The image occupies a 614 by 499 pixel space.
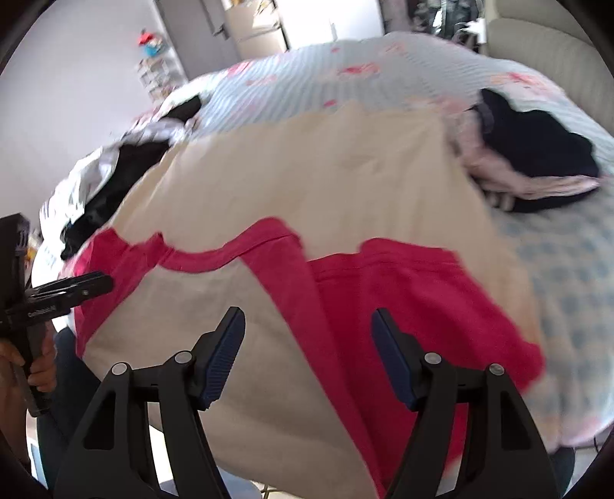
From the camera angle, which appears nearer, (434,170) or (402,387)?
(402,387)

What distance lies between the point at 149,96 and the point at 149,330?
299.2 cm

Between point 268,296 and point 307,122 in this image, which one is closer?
point 268,296

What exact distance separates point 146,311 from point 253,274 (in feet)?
0.424

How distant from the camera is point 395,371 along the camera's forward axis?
7.5 cm

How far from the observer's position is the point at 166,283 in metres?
0.213

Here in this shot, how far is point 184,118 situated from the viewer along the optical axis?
2.132 ft

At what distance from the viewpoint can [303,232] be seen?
0.218 m

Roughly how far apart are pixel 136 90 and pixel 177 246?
9.408 ft

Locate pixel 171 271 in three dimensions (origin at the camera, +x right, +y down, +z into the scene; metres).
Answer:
(-0.142, 0.022, 0.220)

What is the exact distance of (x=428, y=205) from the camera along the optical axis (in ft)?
0.670

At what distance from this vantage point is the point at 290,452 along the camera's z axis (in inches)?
4.40

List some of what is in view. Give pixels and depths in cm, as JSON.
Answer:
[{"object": "cream cloth", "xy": [307, 173], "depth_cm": 27.6}, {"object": "pink garment", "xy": [403, 299], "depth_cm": 14.6}]

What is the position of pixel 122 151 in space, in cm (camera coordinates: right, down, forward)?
(-41.7, -22.4, 37.8)

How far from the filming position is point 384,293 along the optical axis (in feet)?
0.503

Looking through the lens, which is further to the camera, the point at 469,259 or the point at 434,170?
the point at 434,170

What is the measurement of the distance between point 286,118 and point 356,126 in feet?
0.515

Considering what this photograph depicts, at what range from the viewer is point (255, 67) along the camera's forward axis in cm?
82.2
